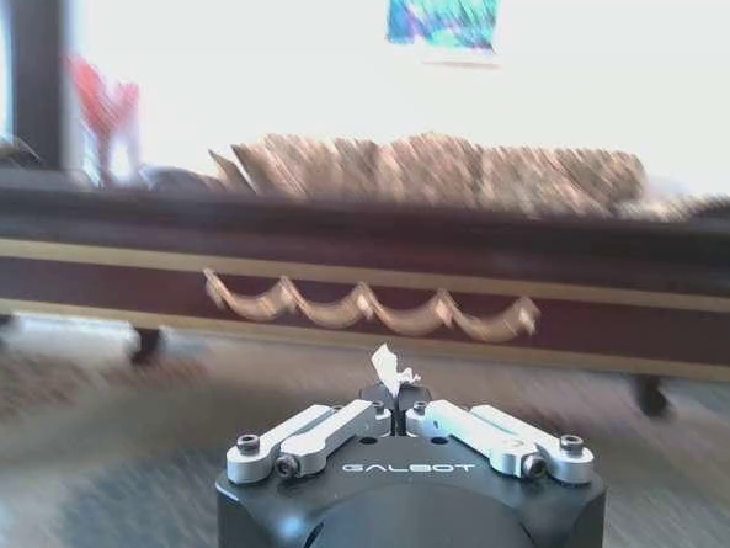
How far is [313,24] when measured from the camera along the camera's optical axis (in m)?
2.27

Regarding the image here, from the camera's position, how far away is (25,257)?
66.6 cm

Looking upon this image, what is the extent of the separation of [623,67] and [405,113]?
0.99m

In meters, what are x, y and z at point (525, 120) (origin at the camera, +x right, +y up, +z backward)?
(0.754, 0.726, -2.274)

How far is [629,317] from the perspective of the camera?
601mm

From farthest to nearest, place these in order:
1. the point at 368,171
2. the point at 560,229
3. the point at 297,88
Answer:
the point at 297,88, the point at 368,171, the point at 560,229

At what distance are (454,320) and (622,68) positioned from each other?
2091mm

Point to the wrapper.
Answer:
[389,368]

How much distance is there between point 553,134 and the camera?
227.4 centimetres

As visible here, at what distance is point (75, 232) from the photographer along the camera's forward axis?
25.88 inches

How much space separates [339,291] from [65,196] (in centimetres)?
38.9

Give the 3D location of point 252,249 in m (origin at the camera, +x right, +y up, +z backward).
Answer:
(-0.148, 0.032, -0.639)

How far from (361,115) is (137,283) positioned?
1879 millimetres

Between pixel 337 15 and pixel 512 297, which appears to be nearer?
pixel 512 297

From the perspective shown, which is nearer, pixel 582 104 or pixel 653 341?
pixel 653 341

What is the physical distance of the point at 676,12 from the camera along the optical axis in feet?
6.83

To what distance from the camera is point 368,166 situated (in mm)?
2100

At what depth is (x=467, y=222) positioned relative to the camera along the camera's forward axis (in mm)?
608
